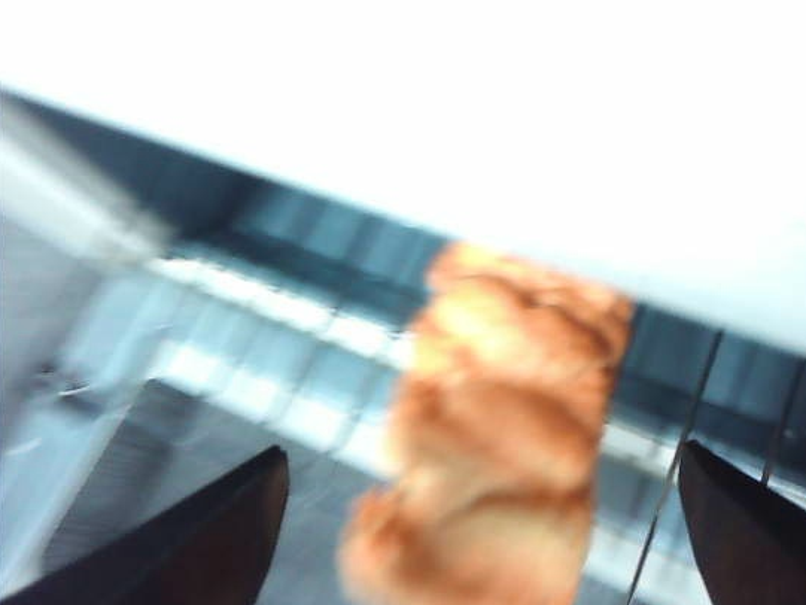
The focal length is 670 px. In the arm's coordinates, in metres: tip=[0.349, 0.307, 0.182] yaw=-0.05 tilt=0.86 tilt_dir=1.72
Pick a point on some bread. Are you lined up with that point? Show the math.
Bread: at (501, 443)
Where the gripper would land if lowered vertically: (511, 492)
Error right in the picture: about -0.003 m
Error up in the picture: about 0.011 m
Picture right, in the arm's axes = (cos(yaw), sin(yaw)) = (cos(-0.05), sin(-0.05)) = (0.999, -0.050)
Picture up, in the arm's axes = (-sin(yaw), cos(yaw)) = (0.050, 0.999)
Move = error right * picture right + error up * picture up = -0.003 * (0.999, -0.050) + 0.011 * (0.050, 0.999) = (-0.002, 0.011) m
New position = tip + move = (0.349, 0.307) + (-0.002, 0.011) = (0.347, 0.318) m
Distance to move = sqrt((-0.002)^2 + 0.011^2) = 0.011 m
Lined up (within 0.02 m)? 0.011 < 0.02, so yes
